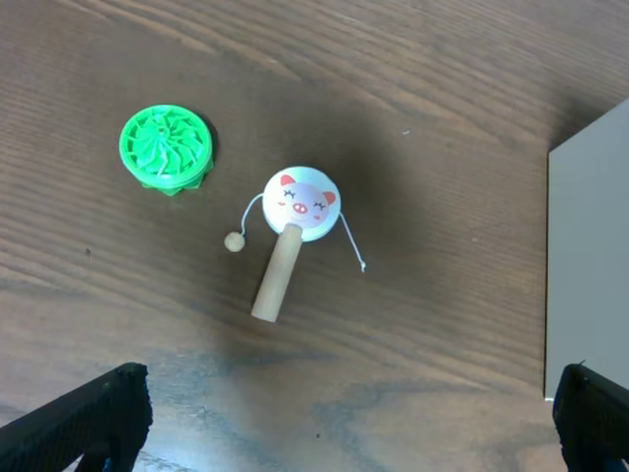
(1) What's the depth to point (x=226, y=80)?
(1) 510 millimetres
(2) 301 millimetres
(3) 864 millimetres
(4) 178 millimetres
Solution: 2
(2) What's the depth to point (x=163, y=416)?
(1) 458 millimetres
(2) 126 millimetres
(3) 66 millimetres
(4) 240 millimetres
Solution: 4
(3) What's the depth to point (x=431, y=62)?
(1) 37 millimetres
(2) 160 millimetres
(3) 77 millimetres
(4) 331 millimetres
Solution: 4
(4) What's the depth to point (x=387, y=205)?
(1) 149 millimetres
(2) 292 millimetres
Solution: 2
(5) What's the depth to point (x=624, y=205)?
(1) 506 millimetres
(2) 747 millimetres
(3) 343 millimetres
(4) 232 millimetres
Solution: 4
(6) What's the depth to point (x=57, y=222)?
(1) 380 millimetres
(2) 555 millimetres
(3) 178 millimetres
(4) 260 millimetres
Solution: 4
